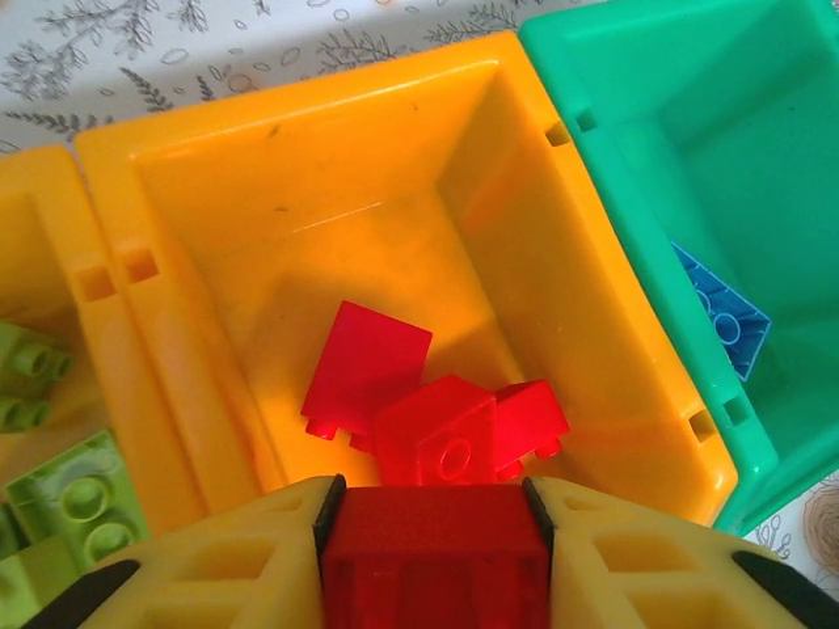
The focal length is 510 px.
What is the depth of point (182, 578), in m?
0.06
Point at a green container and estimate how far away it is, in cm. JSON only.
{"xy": [698, 105], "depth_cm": 22.4}
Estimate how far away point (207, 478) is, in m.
0.11
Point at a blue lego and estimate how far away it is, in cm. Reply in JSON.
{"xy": [741, 326], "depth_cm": 20.9}
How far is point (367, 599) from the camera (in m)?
0.07
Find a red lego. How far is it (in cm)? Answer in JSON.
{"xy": [374, 354], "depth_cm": 16.4}
